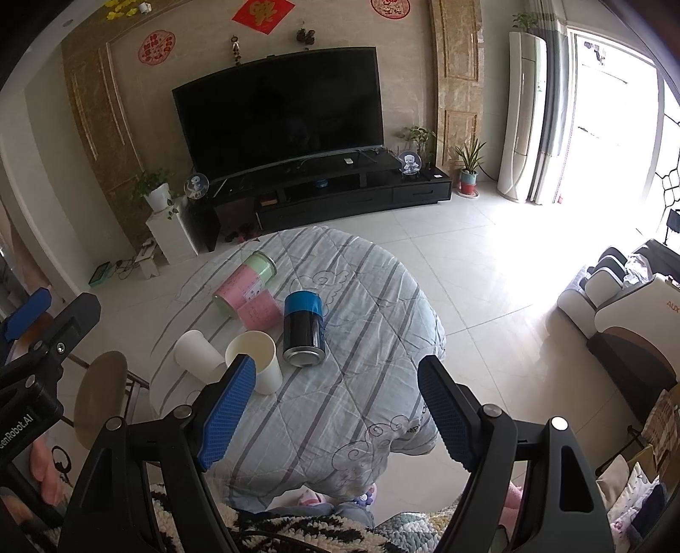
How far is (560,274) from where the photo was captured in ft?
4.417

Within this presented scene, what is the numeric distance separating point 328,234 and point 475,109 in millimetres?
2155

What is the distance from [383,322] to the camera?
0.442 metres

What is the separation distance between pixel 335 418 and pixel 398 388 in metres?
0.101

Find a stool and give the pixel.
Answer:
[100, 395]

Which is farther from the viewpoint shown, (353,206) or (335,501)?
(353,206)

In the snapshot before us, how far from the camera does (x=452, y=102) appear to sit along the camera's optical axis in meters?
1.589

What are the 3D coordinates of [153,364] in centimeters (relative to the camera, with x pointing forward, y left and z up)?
(42.6, 36.9, -14.8)

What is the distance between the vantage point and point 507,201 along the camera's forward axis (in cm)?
200.8

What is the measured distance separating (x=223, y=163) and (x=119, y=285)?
1475 mm

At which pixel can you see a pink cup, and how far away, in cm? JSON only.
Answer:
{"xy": [260, 312], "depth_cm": 43.0}

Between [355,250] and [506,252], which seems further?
[506,252]

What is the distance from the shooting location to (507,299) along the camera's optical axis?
4.202 feet

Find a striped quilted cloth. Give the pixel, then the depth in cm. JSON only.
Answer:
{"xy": [361, 383], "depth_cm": 37.2}

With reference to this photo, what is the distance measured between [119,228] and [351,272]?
2.579 metres

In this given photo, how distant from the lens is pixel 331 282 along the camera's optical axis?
52.0cm

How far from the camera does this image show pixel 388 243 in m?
1.710

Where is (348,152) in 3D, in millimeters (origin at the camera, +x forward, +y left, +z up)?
(1871, -104, 1095)

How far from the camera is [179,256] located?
184.5 centimetres

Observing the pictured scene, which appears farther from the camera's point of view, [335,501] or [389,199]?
[389,199]
